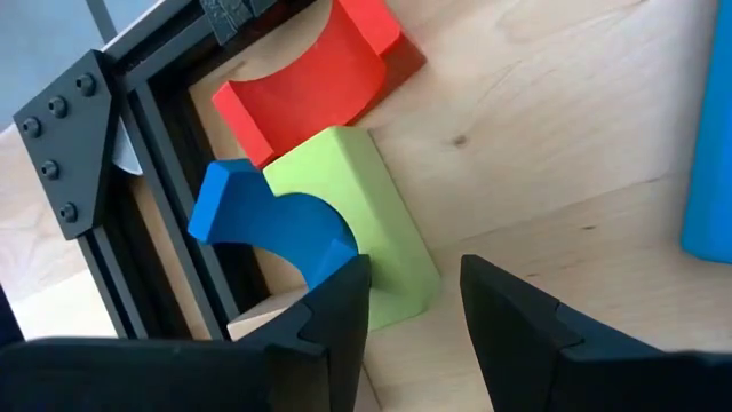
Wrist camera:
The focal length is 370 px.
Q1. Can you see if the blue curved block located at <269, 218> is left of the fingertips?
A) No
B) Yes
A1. B)

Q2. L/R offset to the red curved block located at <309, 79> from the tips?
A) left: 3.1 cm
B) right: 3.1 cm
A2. A)

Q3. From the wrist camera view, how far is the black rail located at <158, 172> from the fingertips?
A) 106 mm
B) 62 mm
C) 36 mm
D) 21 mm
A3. A)

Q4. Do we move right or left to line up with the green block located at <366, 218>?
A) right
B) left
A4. B)

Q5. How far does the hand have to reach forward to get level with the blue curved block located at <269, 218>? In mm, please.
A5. 22 mm

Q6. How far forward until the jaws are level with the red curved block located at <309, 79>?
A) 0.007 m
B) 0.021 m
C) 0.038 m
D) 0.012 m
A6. C)

